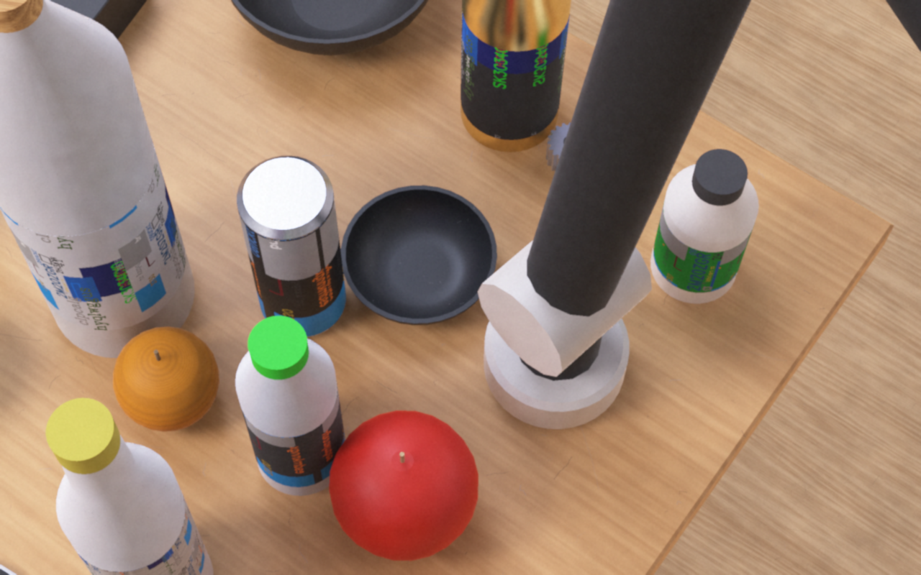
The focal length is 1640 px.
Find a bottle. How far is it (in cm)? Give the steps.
Location: (704, 228)
Endpoints: (662, 211), (748, 240)
Apparent span = √((748 − 662)² + (240 − 211)²) = 91 px
True span ≈ 5.2 cm
Depth = focal length × true span ÷ apparent span = 1640 × 5.2 ÷ 91 = 93.7 cm
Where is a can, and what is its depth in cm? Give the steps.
Location: (293, 241)
Endpoints: (248, 255), (338, 237)
Apparent span = √((338 − 248)² + (255 − 237)²) = 92 px
True span ≈ 5.1 cm
Depth = focal length × true span ÷ apparent span = 1640 × 5.1 ÷ 92 = 90.9 cm
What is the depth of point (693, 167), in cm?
95.5
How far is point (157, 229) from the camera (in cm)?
90.4
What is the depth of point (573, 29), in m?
2.036
